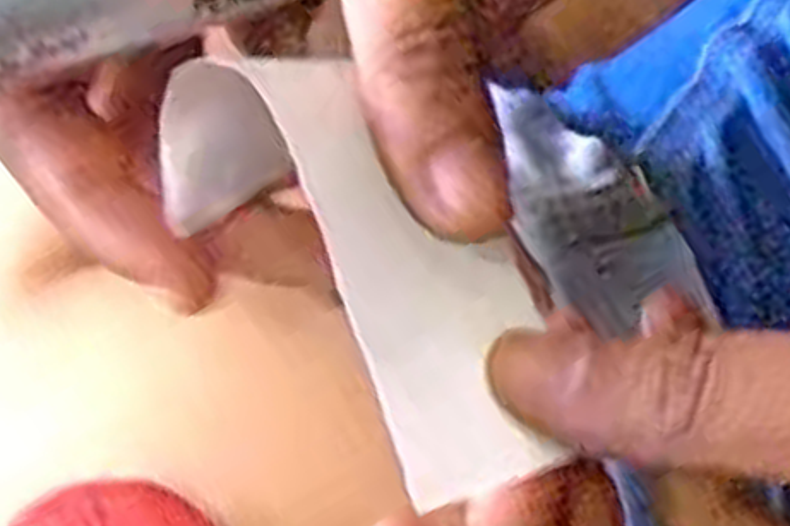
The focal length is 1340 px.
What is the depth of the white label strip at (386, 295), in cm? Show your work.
Opposite edges: (190, 62), (544, 473)
True size: about 7.5 cm
Apparent size = sqrt((544 - 190)^2 + (473 - 62)^2) = 542 px
Depth = focal length * true size / apparent size = 1340 * 7.5 / 542 = 18.5 cm
